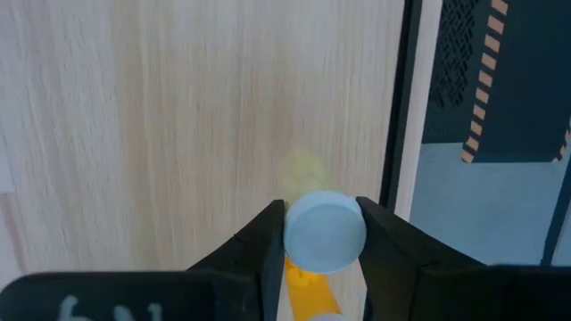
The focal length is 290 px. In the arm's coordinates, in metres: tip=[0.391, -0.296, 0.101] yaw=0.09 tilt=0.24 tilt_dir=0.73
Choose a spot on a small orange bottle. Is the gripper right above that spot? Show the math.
Small orange bottle: at (323, 234)
Spot straight below the gripper: (316, 210)
Offset right in the picture ≈ -0.005 m (measured in the arm's xy plane; from this camera angle, the point appears right of the landing spot)
Offset up in the picture ≈ 0.003 m
Picture right, in the arm's axes = (cos(yaw), sin(yaw)) = (cos(0.09), sin(0.09)) = (0.996, 0.090)
Picture up, in the arm's axes = (-sin(yaw), cos(yaw)) = (-0.090, 0.996)
Move = offset right × picture right + offset up × picture up = -0.005 × (0.996, 0.090) + 0.003 × (-0.090, 0.996) = (-0.005, 0.003) m
New position = tip + move = (0.391, -0.296) + (-0.005, 0.003) = (0.386, -0.293) m
Distance to move = √((-0.005)² + 0.003²) = 0.006 m
Lined up (within 0.02 m)? 0.006 < 0.02, so yes
